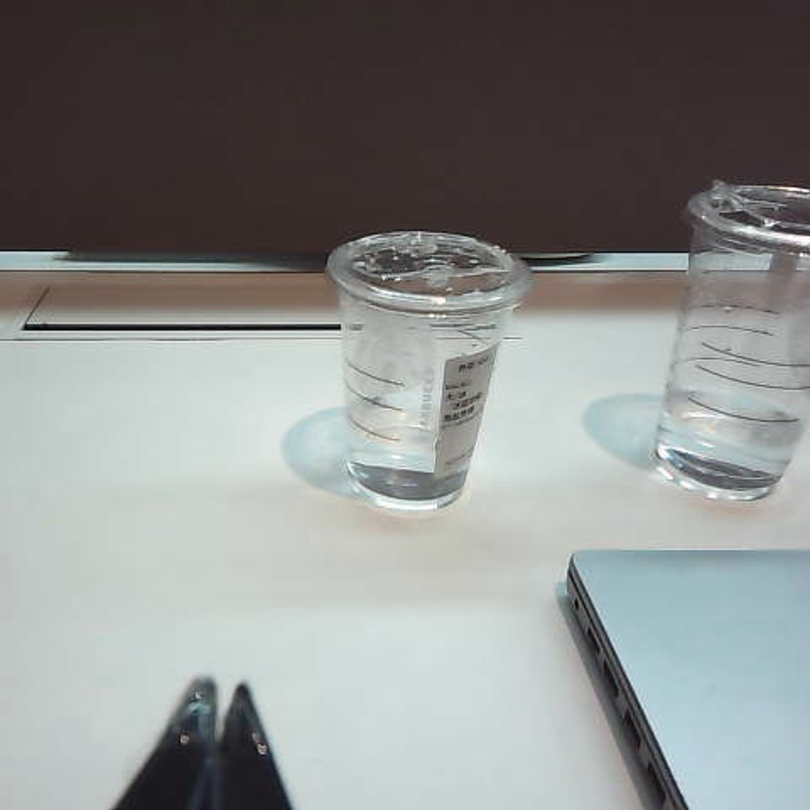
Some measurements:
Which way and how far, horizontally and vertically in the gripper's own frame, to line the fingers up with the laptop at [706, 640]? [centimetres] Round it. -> right by 17 / down by 14
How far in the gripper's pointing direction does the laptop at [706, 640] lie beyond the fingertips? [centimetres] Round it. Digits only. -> 15
